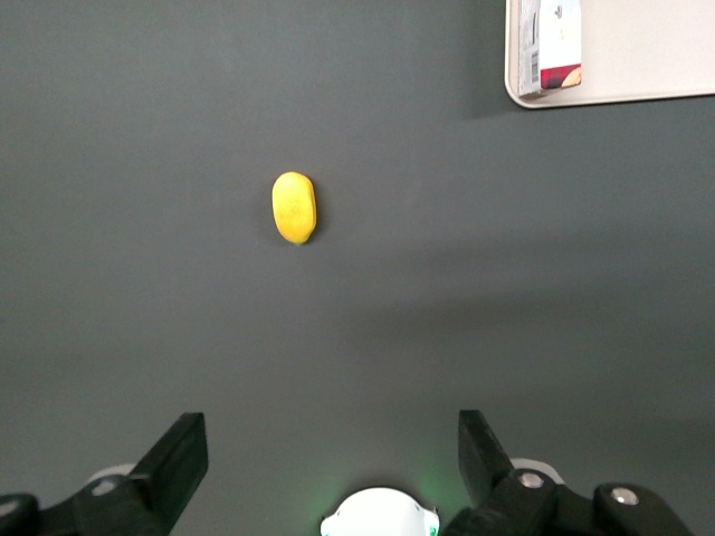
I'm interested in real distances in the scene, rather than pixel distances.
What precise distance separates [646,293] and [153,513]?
622 millimetres

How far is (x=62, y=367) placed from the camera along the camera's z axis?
623 millimetres

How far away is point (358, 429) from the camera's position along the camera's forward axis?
0.640m

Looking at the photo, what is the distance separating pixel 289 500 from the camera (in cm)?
68.3

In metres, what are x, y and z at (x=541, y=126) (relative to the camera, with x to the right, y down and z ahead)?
(0.216, -0.176, 0.515)

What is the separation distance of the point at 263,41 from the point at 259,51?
1.1 cm

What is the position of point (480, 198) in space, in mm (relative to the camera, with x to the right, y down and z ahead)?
(150, -94, 540)

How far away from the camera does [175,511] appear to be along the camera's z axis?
0.123 meters

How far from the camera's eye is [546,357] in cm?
59.5

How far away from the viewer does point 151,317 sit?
23.58 inches

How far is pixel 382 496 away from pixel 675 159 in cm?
59.1

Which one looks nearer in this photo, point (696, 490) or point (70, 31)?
point (70, 31)

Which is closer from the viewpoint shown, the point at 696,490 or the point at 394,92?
the point at 394,92

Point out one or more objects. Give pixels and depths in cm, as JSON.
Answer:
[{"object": "tray", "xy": [638, 78], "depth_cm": 49.6}, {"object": "lemon", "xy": [295, 206], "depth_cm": 50.1}, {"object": "box", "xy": [558, 44], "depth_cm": 43.9}]

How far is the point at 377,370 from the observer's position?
0.611m

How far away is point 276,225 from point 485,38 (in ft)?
1.081

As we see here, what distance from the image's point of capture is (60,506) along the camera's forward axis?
106 mm
